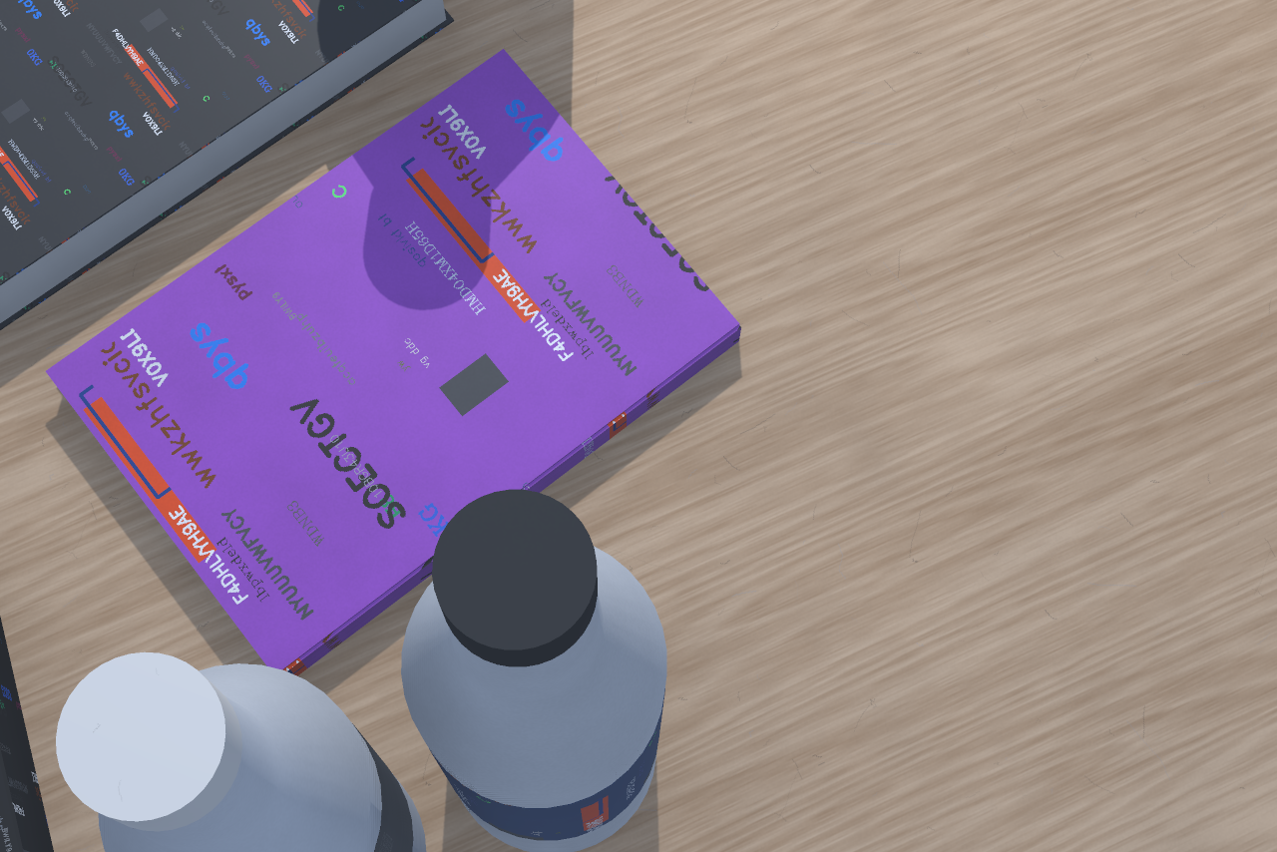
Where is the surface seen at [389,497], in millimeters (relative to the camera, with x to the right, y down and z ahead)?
(-73, 21, 602)

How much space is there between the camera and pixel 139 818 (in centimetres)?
36.0

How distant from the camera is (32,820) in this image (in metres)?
0.570

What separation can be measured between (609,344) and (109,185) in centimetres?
15.8

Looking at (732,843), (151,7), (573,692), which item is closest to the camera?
(573,692)

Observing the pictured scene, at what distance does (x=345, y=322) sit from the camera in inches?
24.31

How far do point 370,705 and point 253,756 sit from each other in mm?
205

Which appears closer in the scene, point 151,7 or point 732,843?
point 732,843

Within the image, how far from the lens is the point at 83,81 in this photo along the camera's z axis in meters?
0.627

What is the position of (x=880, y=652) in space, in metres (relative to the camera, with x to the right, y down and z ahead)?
(0.071, 0.067, 0.604)

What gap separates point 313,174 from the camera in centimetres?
64.7

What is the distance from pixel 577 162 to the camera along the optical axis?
0.634 meters

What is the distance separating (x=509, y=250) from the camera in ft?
2.050

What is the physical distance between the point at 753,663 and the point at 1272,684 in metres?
0.152

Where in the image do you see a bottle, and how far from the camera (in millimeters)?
[536, 674], 396 millimeters

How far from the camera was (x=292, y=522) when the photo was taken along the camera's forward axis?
599mm

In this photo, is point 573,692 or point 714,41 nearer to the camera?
point 573,692

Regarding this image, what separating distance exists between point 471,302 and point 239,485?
0.288 ft
